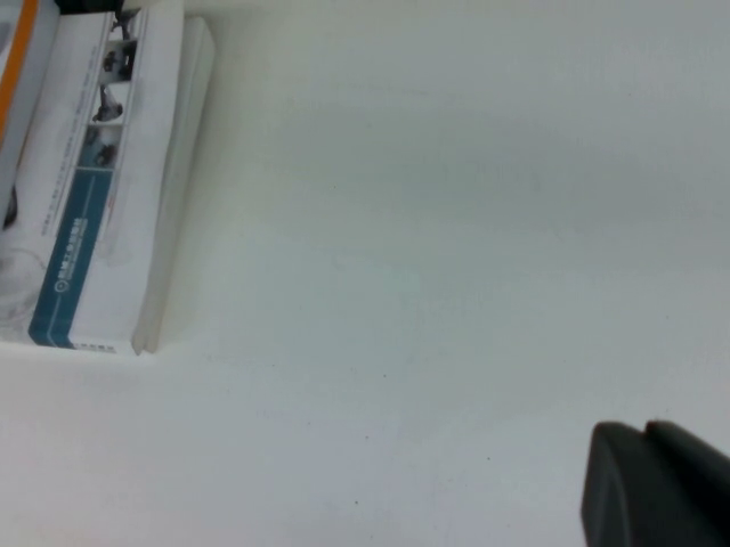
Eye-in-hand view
Question: Could you estimate how far the white book near column 103, row 194 is from the camera in cm?
Answer: roughly 36.3 cm

Question: Am I right that point column 654, row 127 is closer to the camera than point column 317, row 500, or not? True or false?
Answer: false

Question: Can you tell how far point column 200, row 447 is from the camera in cm?
Answer: roughly 34.9 cm

Question: What's the distance from my viewpoint to point column 224, row 171 in cm?
Answer: roughly 39.8 cm

Question: How much distance separates the camera from point column 663, row 213 in cm?
Answer: roughly 37.5 cm

Question: How much distance separates the camera from point column 252, row 209 in cm?
Answer: roughly 39.0 cm

